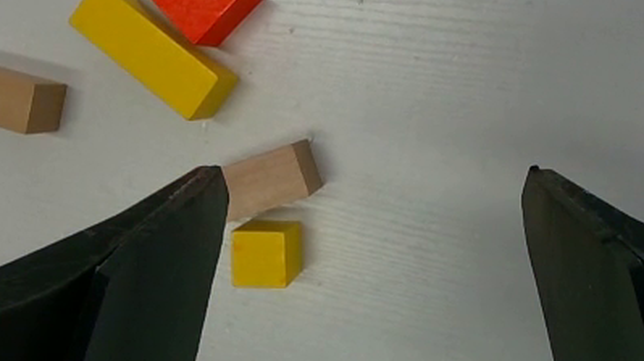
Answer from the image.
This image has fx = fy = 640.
<question>Going from the top of the image toward the bottom, which do you get to later: the small yellow cube located at (265, 252) or the tan block located at (271, 179)?</question>
<answer>the small yellow cube</answer>
<question>Suppose the tan block located at (271, 179) stays put and the gripper edges left from the camera's view. Does the gap between them shrink?</question>
<answer>yes</answer>
<question>Trimming the image from the bottom edge upward, which of the tan block located at (271, 179) or the small yellow cube located at (265, 252) stays visible longer?</question>
<answer>the tan block</answer>
